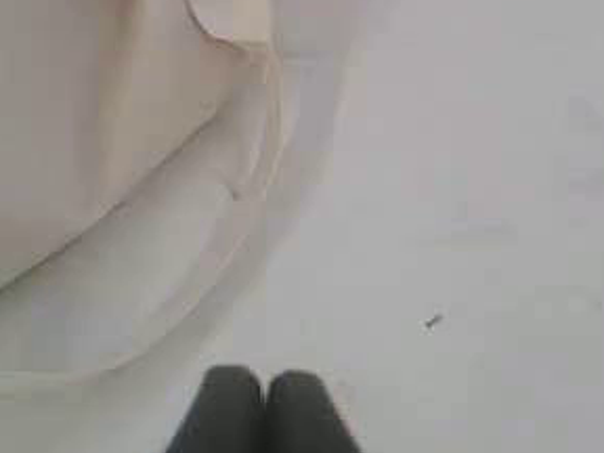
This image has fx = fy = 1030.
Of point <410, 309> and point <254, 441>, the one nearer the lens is point <254, 441>.
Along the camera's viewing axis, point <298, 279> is 369 millimeters out.
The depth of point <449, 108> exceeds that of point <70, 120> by 107 millimeters.
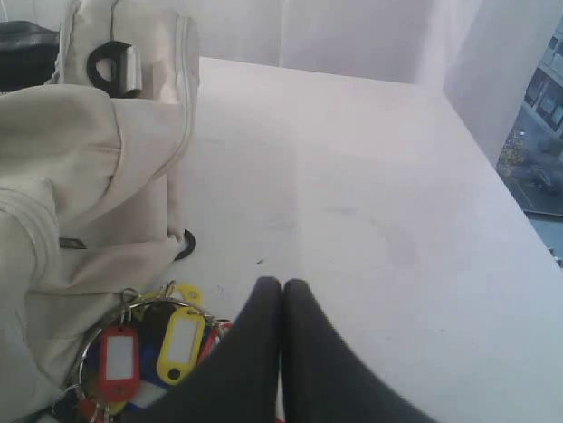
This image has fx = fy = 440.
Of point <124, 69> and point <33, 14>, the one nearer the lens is point <124, 69>.
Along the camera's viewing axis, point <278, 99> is 602 millimeters out.
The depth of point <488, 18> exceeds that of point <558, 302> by 309 millimeters.
